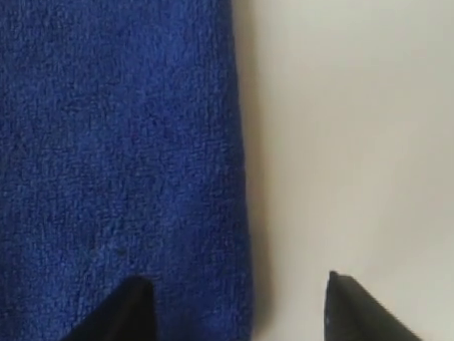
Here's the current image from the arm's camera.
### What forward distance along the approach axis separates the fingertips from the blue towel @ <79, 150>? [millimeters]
approximately 35 millimeters

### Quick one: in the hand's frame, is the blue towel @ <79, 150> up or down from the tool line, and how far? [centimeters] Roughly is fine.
up 3 centimeters

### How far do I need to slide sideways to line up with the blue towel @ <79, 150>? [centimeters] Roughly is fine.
left 5 centimeters

